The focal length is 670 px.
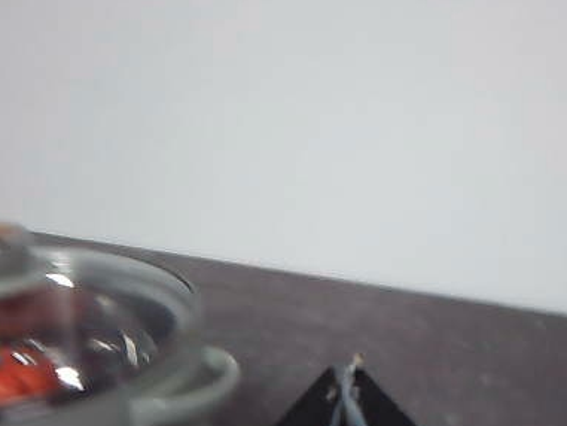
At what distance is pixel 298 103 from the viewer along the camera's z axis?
0.840 m

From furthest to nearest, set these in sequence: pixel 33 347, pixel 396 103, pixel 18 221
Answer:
1. pixel 18 221
2. pixel 396 103
3. pixel 33 347

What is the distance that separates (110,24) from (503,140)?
0.518 meters

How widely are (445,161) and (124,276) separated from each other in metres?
0.426

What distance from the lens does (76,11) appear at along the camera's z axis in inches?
36.02

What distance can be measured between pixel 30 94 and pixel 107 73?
0.131 m

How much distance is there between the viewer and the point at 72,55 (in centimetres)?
94.0

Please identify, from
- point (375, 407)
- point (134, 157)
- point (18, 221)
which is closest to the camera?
point (375, 407)

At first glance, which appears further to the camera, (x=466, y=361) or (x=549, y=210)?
(x=549, y=210)

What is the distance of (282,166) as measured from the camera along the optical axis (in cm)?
87.1

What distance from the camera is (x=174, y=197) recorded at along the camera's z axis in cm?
94.6

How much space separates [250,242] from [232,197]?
0.212ft

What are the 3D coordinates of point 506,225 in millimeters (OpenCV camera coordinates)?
(263, 14, 774)

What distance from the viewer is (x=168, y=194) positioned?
94.7cm

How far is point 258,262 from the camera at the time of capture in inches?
36.19

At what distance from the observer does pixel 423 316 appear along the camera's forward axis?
0.749 meters

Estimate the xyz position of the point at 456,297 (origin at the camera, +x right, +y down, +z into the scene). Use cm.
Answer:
(21.1, 10.3, 80.4)

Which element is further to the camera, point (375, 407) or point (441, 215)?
point (441, 215)

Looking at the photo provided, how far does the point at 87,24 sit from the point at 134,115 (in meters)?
0.126

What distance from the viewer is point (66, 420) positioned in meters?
0.337

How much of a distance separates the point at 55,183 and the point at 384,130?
1.636 ft

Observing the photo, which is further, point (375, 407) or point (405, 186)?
point (405, 186)

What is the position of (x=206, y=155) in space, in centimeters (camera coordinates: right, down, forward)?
(-10.2, -7.6, 91.0)
